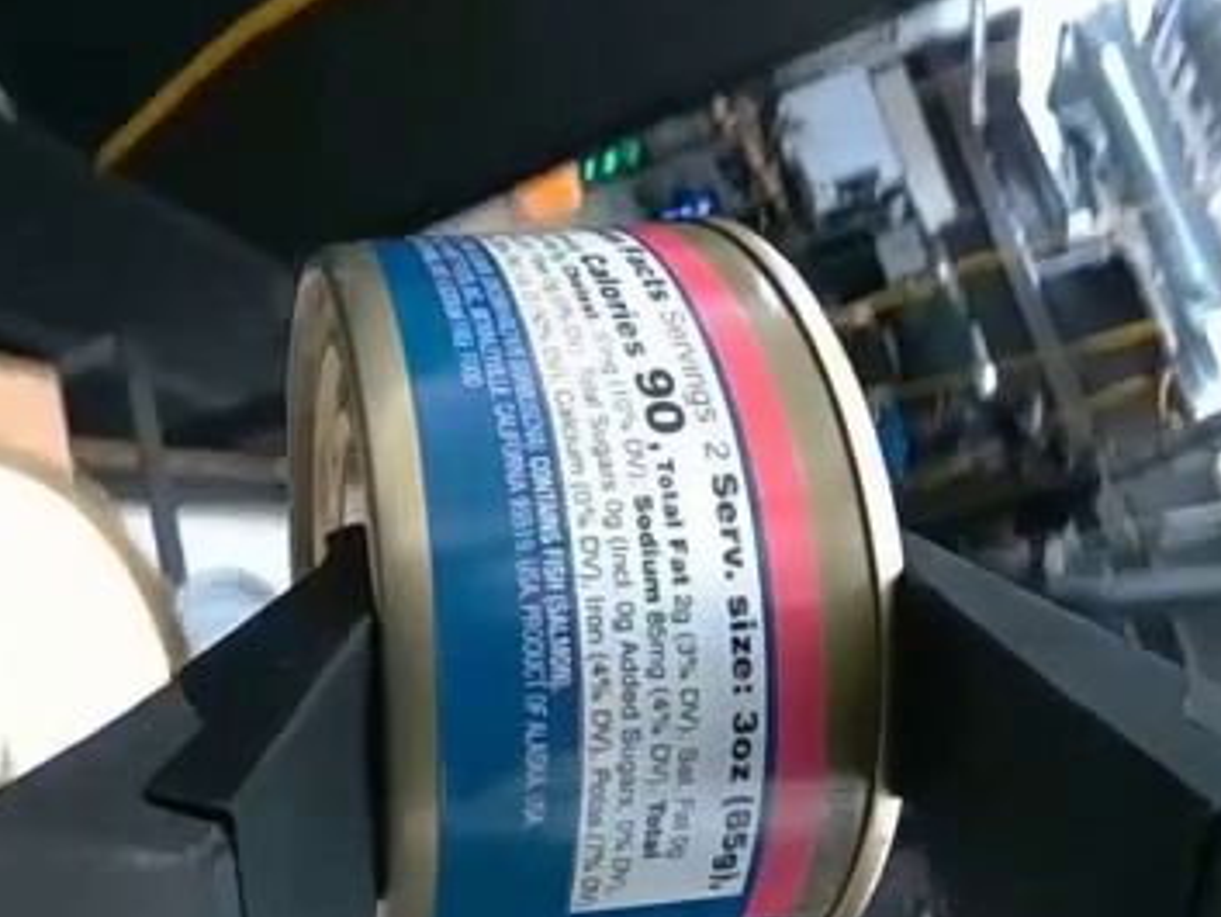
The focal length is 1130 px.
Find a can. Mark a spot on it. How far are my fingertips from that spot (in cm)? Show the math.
Where the fingertips would meet: at (628, 595), depth ≈ 11.0 cm
Can: at (589, 437), depth ≈ 9.3 cm
Ahead = object depth - fingertip depth = 9.3 - 11.0 = -1.7 cm
Right of the fingertips ≈ -0.5 cm
Down from the fingertips ≈ -1.6 cm
Total distance = sqrt(ahead^2 + right^2 + down^2) = sqrt((-1.7)^2 + (-0.5)^2 + (-1.6)^2) = 2.4 cm
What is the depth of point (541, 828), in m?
0.089
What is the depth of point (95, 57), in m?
1.852
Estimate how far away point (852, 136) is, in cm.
596.4
